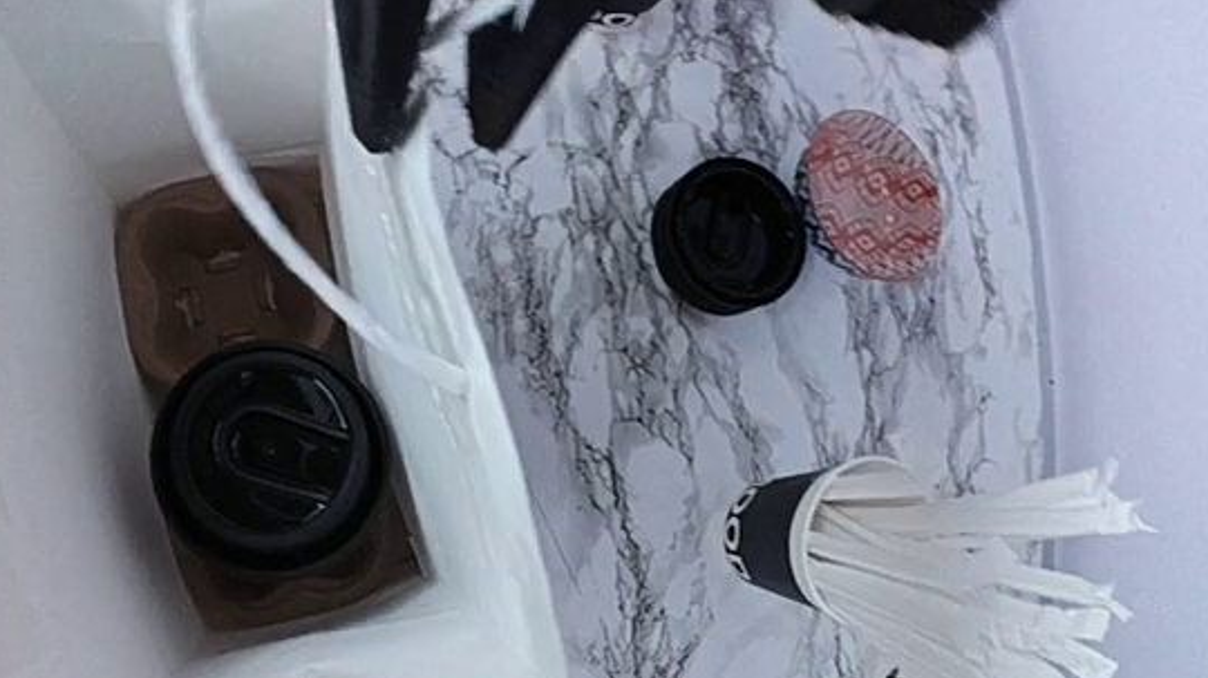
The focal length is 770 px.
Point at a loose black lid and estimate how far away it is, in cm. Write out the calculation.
Position in the image: (728, 236)
Edge pixels: (686, 175), (771, 301)
Size in the image = sqrt((771 - 686)**2 + (301 - 175)**2) = 152 px
Actual size ~ 8.7 cm
Depth = focal length * actual size / size in the image = 770 * 8.7 / 152 = 44.1 cm
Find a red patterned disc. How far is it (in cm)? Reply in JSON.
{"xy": [866, 193], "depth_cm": 52.1}
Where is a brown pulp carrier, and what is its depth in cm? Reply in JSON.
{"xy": [186, 292], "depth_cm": 35.0}
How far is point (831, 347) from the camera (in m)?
0.506
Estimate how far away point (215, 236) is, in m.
0.354
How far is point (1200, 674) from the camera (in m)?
0.426
